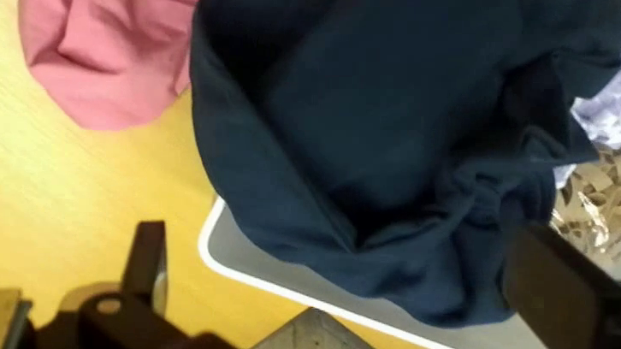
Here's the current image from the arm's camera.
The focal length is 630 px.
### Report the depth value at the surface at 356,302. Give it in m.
0.44 metres

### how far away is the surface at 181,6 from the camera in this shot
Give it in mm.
453 millimetres

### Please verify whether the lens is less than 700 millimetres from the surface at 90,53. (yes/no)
yes

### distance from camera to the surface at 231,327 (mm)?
677 millimetres

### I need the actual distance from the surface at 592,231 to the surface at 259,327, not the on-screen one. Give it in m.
0.34 metres

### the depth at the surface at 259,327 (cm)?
68 centimetres

